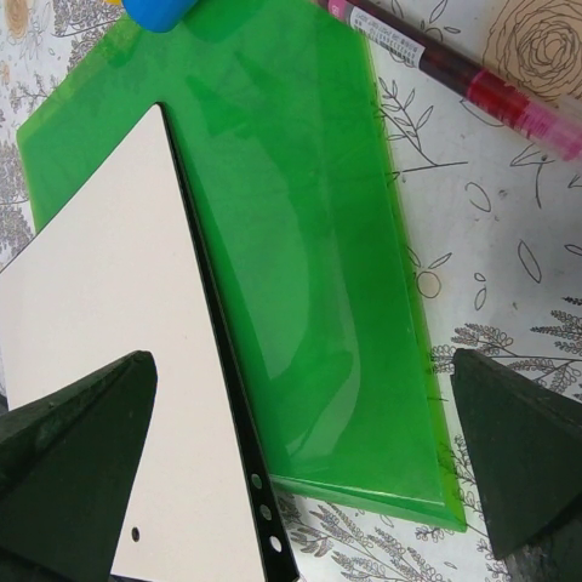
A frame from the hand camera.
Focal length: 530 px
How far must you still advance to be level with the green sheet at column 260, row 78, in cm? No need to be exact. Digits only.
12
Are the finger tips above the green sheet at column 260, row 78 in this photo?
no
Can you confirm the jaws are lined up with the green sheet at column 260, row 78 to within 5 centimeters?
yes
